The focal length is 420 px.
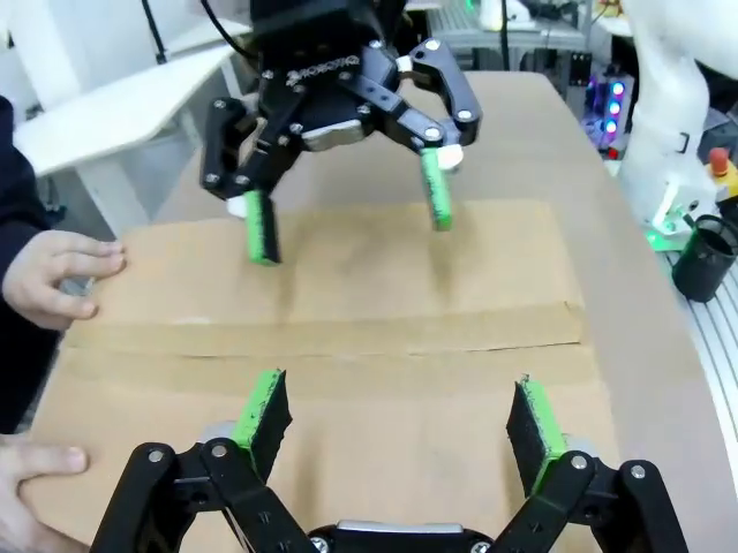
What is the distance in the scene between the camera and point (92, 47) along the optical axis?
120.8 centimetres

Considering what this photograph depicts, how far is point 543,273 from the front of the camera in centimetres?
23.3

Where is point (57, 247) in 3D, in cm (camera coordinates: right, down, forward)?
(-26.0, -3.0, 27.9)

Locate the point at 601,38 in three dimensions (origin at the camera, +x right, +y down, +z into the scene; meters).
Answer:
(0.946, -0.997, 1.318)

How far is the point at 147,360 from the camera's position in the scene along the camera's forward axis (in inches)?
9.25

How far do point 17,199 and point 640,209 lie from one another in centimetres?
82.5

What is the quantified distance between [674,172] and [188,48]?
1677mm

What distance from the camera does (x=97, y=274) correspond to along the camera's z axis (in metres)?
0.286

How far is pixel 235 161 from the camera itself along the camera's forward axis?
0.231 m

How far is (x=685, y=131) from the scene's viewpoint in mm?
434

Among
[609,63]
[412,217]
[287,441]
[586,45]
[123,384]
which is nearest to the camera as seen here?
[287,441]

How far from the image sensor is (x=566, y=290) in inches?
8.74

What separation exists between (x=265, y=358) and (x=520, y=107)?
55.2cm

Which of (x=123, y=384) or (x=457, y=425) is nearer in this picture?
(x=457, y=425)

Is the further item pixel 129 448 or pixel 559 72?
pixel 559 72

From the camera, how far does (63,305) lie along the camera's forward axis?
26.5cm

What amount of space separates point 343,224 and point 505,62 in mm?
1465

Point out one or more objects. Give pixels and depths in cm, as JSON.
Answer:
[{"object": "black cup", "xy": [702, 260], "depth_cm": 44.5}]
